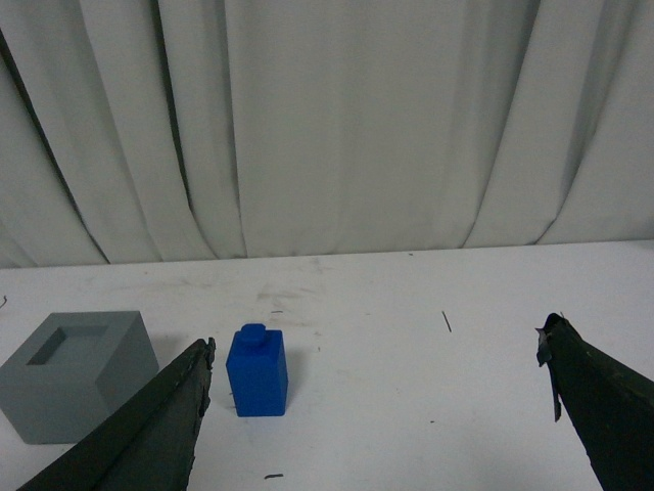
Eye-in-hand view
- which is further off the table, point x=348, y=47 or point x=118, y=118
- Point x=348, y=47.
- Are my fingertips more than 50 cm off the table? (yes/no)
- No.
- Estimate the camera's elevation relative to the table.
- 32.9 cm.
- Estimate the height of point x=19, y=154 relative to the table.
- 18.7 cm.
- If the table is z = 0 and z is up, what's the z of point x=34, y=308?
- 0.0 cm.
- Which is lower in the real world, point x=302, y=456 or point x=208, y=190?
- Point x=302, y=456.
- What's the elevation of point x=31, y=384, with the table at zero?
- 7.9 cm.
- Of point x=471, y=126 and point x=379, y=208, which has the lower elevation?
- Point x=379, y=208.
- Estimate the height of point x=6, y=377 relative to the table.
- 8.2 cm.
